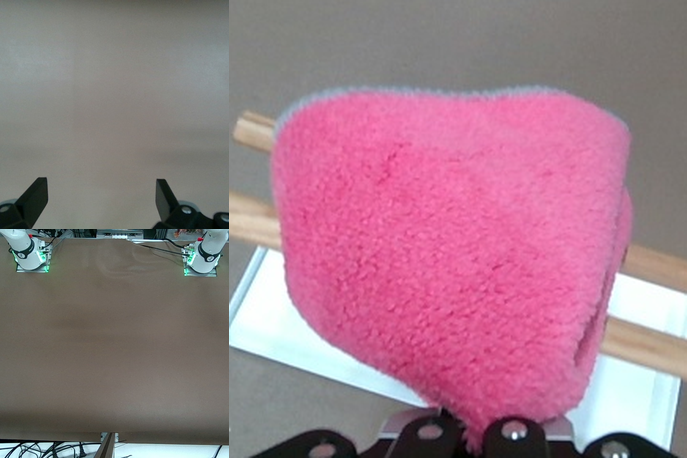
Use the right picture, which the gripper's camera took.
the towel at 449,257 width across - 8.7 centimeters.
